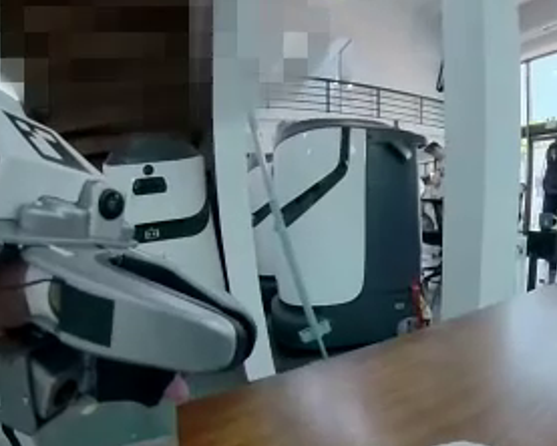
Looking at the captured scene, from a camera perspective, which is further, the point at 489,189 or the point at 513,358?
the point at 489,189

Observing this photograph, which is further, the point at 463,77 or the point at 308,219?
the point at 308,219

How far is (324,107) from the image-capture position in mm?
6932

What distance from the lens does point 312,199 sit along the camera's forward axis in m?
1.328

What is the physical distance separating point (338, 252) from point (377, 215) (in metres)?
0.235

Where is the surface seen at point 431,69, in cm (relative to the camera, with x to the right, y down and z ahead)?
(333.3, -394.4, 671.9)

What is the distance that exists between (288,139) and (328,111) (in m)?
6.022

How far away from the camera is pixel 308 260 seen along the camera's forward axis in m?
1.331

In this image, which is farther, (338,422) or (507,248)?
(507,248)

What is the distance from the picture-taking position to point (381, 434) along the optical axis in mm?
240

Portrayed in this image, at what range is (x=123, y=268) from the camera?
0.566ft

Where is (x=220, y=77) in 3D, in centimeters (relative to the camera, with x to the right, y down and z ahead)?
(-19.5, -44.5, 99.1)

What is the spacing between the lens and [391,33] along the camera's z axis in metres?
6.540

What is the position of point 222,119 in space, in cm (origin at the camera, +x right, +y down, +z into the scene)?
(-17.8, -31.3, 99.7)

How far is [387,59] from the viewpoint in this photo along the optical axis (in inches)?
263.08

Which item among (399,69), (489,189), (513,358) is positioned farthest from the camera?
(399,69)

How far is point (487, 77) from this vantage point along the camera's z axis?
89.2cm

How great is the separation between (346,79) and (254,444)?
24.633 feet

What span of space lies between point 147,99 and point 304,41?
548.7 centimetres

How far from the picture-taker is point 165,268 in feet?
0.577

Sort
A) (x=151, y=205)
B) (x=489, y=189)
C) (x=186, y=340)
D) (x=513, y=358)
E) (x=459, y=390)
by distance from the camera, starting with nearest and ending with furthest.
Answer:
(x=186, y=340) → (x=459, y=390) → (x=513, y=358) → (x=489, y=189) → (x=151, y=205)

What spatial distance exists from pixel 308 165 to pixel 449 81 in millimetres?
669

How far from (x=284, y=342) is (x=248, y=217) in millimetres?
612
